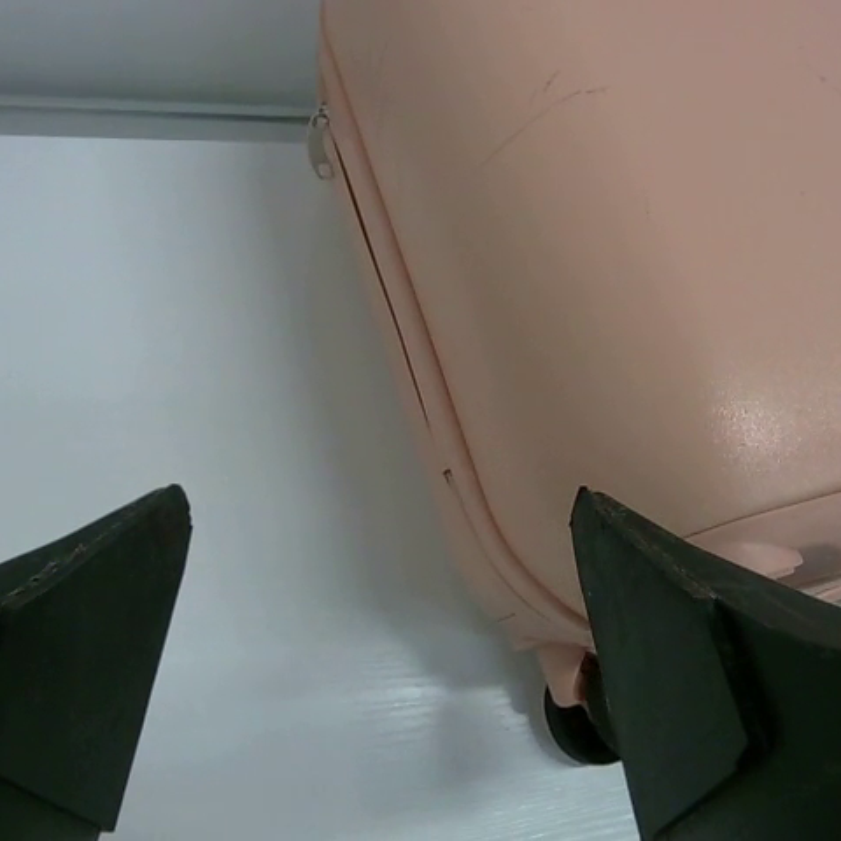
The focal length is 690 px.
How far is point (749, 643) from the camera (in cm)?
7.4
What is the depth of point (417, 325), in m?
0.311
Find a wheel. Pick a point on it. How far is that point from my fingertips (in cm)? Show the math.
Where the fingertips would meet: pixel (378, 506), depth ≈ 14.9 cm
Wheel: pixel (572, 727), depth ≈ 35.8 cm
Ahead = object depth - fingertip depth = 35.8 - 14.9 = 20.9 cm
Right of the fingertips ≈ 9.2 cm
Down from the fingertips ≈ 14.2 cm
Distance = √(ahead² + right² + down²) = √(20.9² + 9.2² + 14.2²) = 26.9 cm
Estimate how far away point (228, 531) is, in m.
0.389
